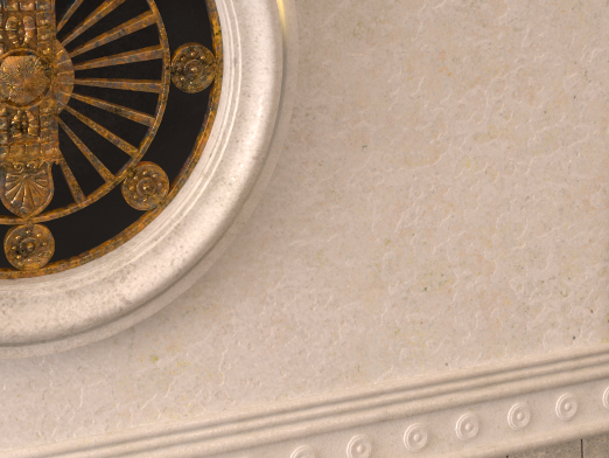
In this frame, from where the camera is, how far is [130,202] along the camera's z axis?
234 cm

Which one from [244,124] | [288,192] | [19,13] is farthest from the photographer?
[288,192]

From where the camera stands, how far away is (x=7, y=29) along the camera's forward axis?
6.81ft

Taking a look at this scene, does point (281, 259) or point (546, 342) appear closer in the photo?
point (281, 259)

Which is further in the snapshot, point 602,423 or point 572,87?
point 602,423

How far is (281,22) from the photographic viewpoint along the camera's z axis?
2.28m

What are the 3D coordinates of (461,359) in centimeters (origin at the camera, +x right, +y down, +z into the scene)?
(42, 35, 282)

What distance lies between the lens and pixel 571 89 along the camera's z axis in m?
2.73

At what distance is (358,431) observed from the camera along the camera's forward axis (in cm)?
272

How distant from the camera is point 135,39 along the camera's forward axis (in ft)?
8.52

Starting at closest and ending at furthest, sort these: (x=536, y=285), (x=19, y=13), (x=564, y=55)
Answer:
(x=19, y=13)
(x=564, y=55)
(x=536, y=285)

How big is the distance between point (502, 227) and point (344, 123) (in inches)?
22.5

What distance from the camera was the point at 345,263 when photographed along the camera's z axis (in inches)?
103

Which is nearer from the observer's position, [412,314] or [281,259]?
[281,259]

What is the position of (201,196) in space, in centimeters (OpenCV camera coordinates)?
(-23, -7, 234)

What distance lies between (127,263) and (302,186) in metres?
0.47

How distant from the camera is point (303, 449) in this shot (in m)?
2.66

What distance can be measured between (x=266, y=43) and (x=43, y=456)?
1069mm

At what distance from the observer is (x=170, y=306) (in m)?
2.47

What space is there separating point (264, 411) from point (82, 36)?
3.45 ft

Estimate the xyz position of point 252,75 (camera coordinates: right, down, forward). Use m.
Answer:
(-0.12, -0.34, 2.28)

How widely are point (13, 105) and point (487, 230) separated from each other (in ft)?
4.21

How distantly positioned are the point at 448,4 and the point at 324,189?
54 cm
